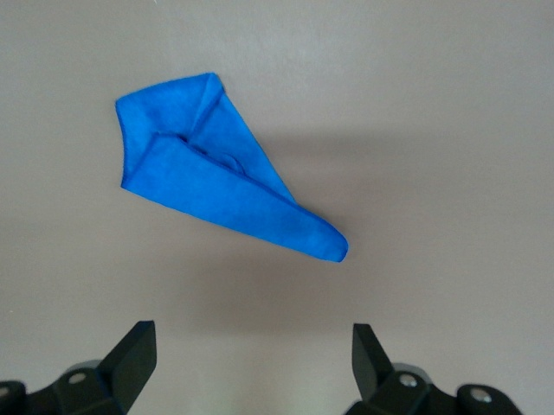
Between pixel (151,113) and pixel (14,290), the more distant from the lens is pixel (14,290).
The real-world distance between pixel (388,115) and pixel (512,122) is approximately 6.1 inches.
Of the two, pixel (512,122) and pixel (382,310), the one nearest the camera is pixel (512,122).
Pixel (388,115) has a depth from the camera of 16.0 inches.
The distance between the lens and pixel (74,137) is 16.5 inches.
The camera is separated from pixel (67,181) by 17.2 inches.
The distance separating pixel (14,290) and pixel (67,181) is roughly 7.9 inches.
